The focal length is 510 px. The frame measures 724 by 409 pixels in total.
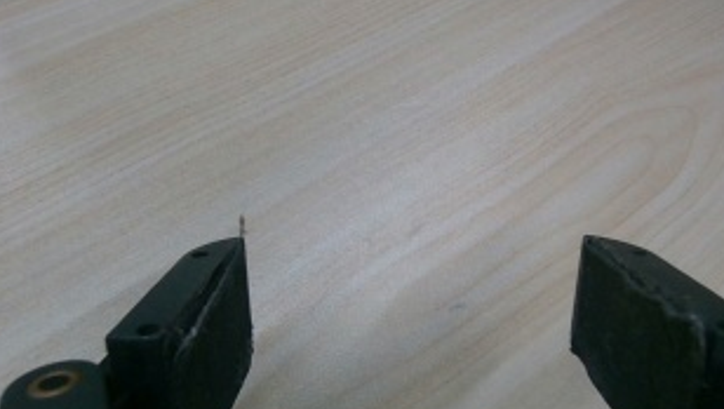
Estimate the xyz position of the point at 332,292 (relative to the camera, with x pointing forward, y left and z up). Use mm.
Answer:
(127, 7, -22)

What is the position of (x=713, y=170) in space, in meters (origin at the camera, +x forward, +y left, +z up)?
(0.157, -0.110, 0.011)

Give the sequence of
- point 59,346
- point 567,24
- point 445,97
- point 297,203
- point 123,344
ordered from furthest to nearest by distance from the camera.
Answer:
point 567,24 → point 445,97 → point 297,203 → point 59,346 → point 123,344

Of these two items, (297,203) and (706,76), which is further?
(706,76)

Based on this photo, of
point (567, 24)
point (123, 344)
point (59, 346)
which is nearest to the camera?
point (123, 344)

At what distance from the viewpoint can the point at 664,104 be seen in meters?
0.169

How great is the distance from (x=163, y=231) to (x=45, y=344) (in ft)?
0.119

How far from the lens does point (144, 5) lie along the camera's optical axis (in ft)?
0.555

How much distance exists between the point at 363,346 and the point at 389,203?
0.133ft

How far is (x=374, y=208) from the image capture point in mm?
140

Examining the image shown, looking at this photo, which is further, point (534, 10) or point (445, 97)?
point (534, 10)

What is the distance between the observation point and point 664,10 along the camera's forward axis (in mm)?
192

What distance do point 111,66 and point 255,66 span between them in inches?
1.65

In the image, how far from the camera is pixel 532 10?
18.5 cm

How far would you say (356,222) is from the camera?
0.450 feet

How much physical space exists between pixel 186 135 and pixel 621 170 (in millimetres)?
129

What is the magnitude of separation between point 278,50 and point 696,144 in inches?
5.39

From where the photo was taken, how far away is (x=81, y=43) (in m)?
0.159

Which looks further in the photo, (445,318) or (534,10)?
(534,10)

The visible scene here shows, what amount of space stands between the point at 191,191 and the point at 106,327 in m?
0.040

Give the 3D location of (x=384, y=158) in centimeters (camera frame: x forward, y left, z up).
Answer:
(14.8, -0.7, 1.3)

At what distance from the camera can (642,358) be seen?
73 millimetres

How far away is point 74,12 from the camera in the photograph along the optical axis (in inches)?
6.50
